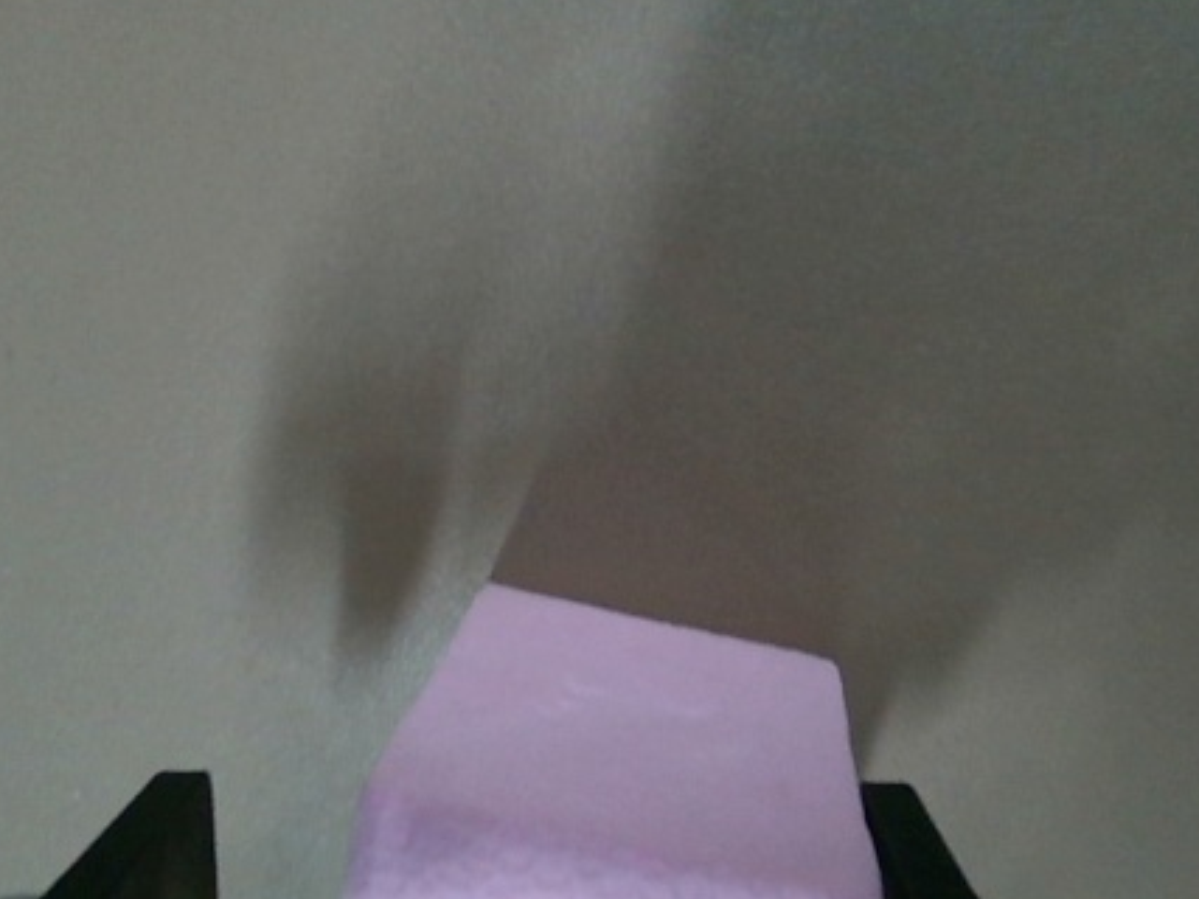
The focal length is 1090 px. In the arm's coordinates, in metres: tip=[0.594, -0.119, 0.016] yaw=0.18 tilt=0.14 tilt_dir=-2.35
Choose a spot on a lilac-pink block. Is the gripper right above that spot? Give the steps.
Lilac-pink block: pixel (616, 883)
Where the gripper would land: (535, 836)
Offset right in the image ≈ 0.017 m
Offset up in the image ≈ 0.018 m (measured in the arm's xy plane; from this camera angle, the point appears below the landing spot)
Image right, in the arm's axes = (cos(yaw), sin(yaw)) = (cos(0.18), sin(0.18)) = (0.984, 0.179)
Image up, in the arm's axes = (-sin(yaw), cos(yaw)) = (-0.179, 0.984)
Move = offset right × image right + offset up × image up = 0.017 × (0.984, 0.179) + 0.018 × (-0.179, 0.984) = (0.014, 0.021) m
New position = tip + move = (0.594, -0.119) + (0.014, 0.021) = (0.608, -0.098) m
Length of the move = √(0.014² + 0.021²) = 0.025 m
Lined up (within 0.02 m)? 0.025 ≥ 0.02, so no
